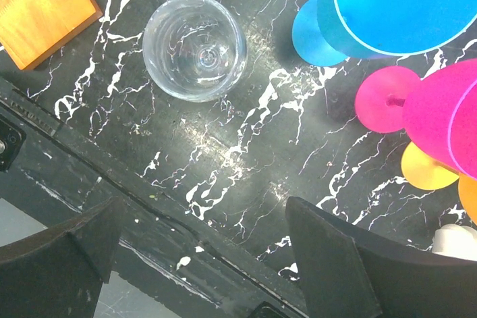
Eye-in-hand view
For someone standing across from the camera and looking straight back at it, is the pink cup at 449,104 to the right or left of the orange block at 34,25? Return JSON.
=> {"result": "left"}
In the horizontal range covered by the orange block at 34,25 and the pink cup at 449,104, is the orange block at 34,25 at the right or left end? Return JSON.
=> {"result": "left"}
